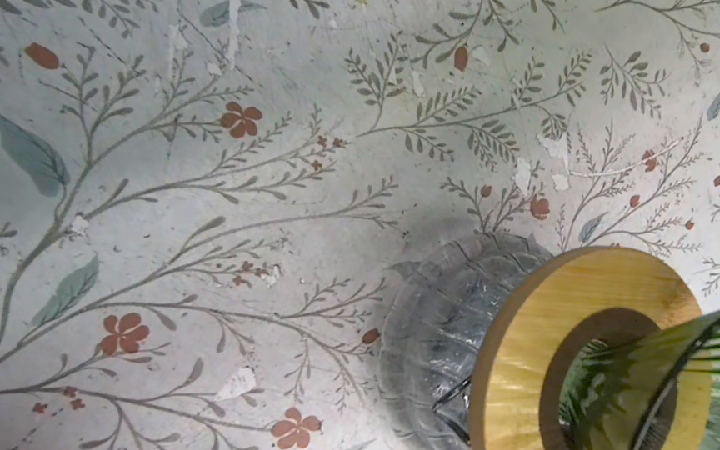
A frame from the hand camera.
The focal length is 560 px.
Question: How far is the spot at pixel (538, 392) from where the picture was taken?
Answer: That's 16.7 centimetres.

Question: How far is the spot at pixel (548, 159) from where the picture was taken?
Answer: That's 28.8 centimetres.

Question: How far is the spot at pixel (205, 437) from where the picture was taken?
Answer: That's 25.2 centimetres.

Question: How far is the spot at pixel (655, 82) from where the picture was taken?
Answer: That's 30.4 centimetres.

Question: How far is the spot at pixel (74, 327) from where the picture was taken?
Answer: That's 24.3 centimetres.

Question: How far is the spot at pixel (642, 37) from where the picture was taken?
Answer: That's 30.2 centimetres.

